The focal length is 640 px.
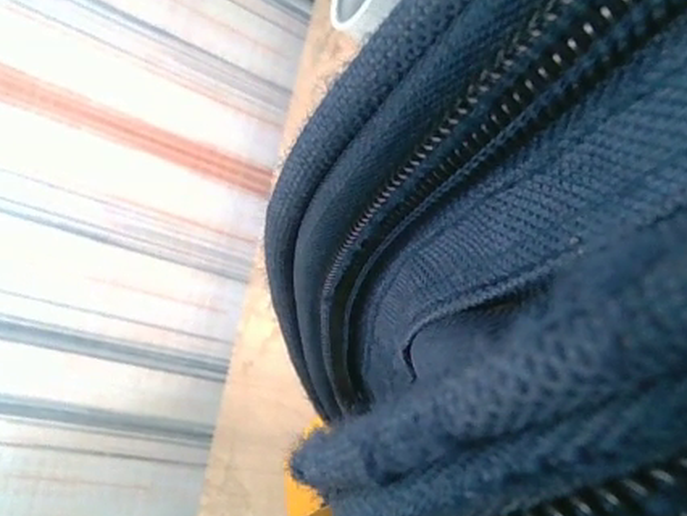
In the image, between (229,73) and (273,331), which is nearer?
(273,331)

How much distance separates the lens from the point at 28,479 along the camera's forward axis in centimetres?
62.1

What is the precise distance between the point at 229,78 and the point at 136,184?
163mm

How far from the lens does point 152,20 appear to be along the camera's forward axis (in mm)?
703

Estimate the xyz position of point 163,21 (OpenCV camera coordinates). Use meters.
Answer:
(-0.188, -0.249, 0.709)

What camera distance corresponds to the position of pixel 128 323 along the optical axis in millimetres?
677

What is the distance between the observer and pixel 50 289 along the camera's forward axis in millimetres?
643

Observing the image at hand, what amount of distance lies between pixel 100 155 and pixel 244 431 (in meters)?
0.315

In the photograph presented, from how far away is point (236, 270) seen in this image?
73.6cm

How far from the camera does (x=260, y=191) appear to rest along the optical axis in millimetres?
755

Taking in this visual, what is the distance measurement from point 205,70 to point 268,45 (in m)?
0.084

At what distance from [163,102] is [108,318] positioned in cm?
23.5

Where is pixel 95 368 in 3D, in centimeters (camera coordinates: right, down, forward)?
(-24.6, 11.2, 65.8)

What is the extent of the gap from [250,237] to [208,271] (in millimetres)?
63

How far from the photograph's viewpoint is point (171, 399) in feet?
2.269

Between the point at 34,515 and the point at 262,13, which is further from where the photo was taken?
the point at 262,13

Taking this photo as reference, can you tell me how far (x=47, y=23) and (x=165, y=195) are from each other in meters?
0.192

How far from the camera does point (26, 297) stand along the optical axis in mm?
632

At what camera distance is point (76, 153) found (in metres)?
0.662

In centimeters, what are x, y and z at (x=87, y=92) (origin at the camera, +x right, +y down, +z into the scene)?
(-25.3, -16.4, 67.0)
